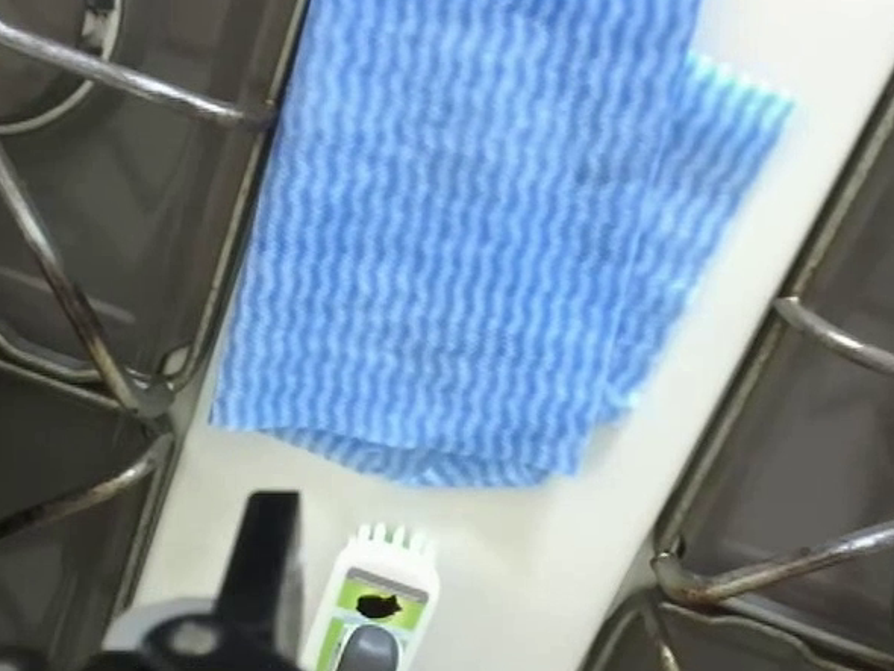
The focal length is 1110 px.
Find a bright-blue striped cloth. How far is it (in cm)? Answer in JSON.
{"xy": [511, 168], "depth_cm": 34.5}
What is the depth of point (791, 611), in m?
0.408
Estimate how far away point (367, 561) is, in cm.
38.6
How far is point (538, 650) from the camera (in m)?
0.421
